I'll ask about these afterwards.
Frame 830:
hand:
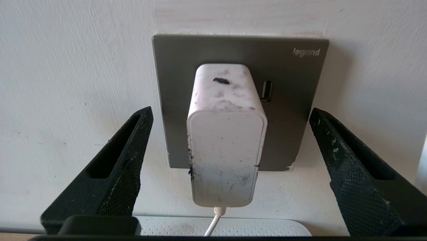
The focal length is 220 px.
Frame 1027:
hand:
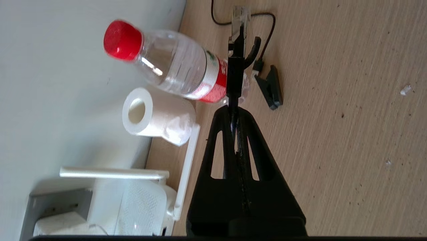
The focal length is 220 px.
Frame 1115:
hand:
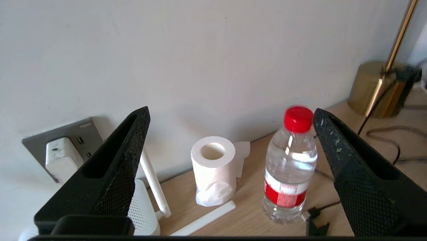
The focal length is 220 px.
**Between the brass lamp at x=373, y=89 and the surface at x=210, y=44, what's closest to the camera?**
surface at x=210, y=44

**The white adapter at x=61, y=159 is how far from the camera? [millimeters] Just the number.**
295

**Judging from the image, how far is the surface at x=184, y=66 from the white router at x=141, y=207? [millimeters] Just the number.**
258

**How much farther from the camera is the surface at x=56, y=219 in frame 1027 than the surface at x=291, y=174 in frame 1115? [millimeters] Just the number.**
61

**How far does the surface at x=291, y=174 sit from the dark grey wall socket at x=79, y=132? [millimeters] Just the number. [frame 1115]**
318

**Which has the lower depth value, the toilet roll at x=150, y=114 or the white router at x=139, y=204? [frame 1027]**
toilet roll

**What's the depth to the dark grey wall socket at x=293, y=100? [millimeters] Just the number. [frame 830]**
131

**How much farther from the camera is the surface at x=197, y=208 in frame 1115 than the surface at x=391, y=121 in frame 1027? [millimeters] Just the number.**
154

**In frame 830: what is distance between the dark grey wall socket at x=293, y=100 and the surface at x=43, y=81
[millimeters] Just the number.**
166

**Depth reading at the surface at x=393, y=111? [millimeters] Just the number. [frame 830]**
144

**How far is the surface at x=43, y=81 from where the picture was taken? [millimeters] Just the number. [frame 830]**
148

